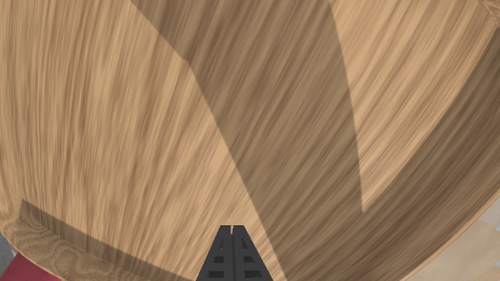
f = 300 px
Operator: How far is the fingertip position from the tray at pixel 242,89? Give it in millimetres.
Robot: about 66 millimetres
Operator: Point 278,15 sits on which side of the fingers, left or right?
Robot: right
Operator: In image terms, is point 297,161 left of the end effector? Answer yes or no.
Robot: no
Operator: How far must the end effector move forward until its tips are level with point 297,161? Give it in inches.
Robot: about 1.7 inches
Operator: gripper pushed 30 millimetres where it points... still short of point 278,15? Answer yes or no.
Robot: yes
